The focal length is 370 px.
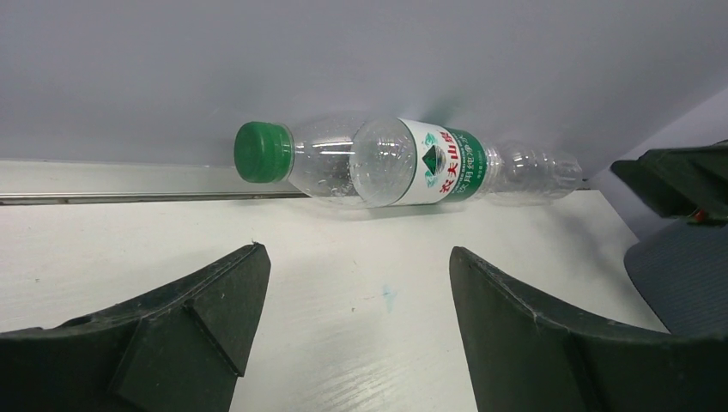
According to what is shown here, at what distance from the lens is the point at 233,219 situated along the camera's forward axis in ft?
0.665

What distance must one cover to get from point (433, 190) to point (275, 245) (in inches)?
4.70

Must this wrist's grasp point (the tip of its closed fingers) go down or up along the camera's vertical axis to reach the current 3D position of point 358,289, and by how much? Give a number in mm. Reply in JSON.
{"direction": "down", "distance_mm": 31}

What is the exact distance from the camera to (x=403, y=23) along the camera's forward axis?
0.211 metres

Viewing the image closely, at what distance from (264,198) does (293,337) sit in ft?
0.279

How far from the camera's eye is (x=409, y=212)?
0.997 ft

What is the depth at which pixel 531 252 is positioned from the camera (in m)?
0.390

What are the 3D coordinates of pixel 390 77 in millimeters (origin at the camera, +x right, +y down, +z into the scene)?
(14, -87, 244)

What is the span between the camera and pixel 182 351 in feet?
0.273

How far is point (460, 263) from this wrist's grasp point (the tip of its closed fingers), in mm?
41

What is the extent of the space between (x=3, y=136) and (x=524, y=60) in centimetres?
32.7

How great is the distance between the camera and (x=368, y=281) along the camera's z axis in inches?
9.17

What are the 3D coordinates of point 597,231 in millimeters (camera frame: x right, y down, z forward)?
(346, 32, 562)

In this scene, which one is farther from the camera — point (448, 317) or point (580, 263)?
point (580, 263)

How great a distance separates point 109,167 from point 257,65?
0.093 meters

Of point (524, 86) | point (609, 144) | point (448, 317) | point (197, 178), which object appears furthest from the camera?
point (609, 144)

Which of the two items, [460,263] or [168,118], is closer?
[460,263]

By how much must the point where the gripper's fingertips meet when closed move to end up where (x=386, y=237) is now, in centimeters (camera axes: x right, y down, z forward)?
(1.7, 0.3, 11.9)

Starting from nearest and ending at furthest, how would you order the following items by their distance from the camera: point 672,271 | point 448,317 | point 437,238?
point 448,317 < point 437,238 < point 672,271

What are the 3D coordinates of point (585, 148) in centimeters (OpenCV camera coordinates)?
(33.9, -9.6, 57.9)

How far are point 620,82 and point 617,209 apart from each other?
388 millimetres

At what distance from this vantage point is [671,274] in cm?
50.7

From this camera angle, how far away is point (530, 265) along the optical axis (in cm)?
37.1

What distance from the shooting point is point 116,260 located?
0.513 feet

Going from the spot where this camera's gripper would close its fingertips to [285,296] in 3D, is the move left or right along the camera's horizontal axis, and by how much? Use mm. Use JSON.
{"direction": "left", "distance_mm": 39}

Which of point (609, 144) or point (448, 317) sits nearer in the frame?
point (448, 317)

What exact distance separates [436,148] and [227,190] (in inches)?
5.50
